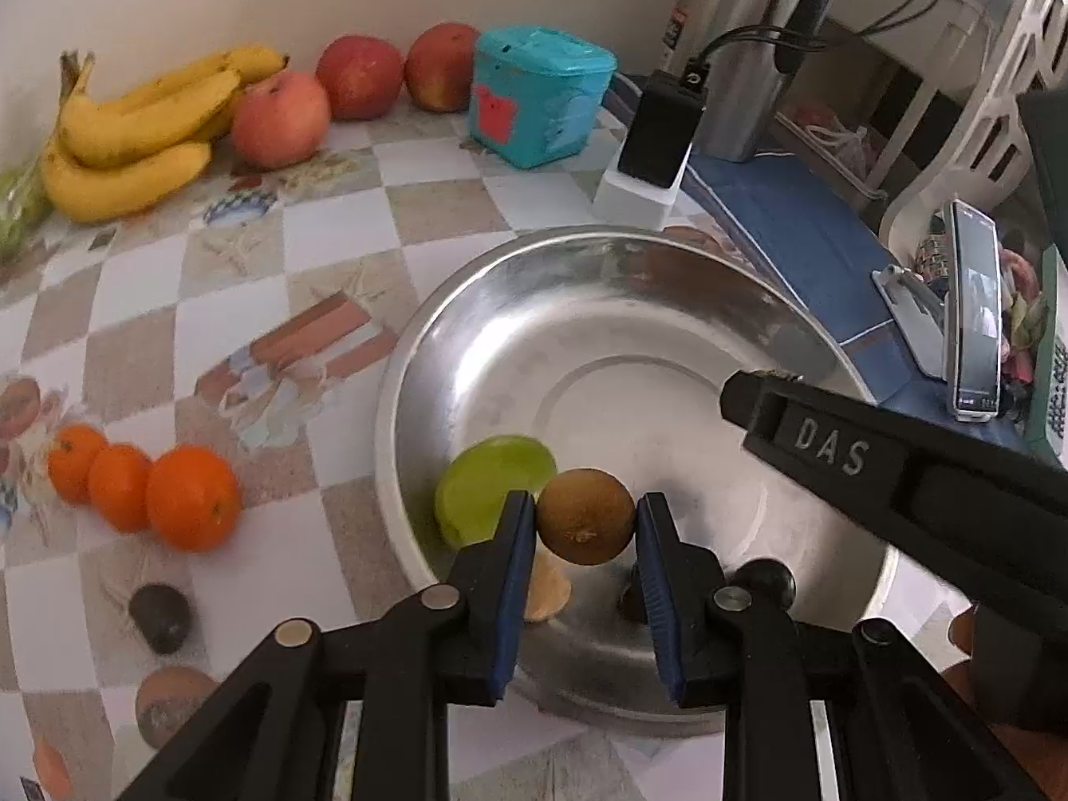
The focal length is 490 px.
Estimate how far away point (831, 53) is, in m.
0.550
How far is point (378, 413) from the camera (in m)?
0.163
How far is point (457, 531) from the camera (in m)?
0.151
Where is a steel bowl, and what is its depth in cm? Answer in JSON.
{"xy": [591, 341], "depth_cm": 24.5}
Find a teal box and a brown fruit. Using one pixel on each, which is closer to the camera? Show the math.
Teal box: pixel (541, 82), depth: about 26.5 cm
Brown fruit: pixel (586, 514), depth: about 11.4 cm
Depths: 11.4 < 26.5
Closer: brown fruit
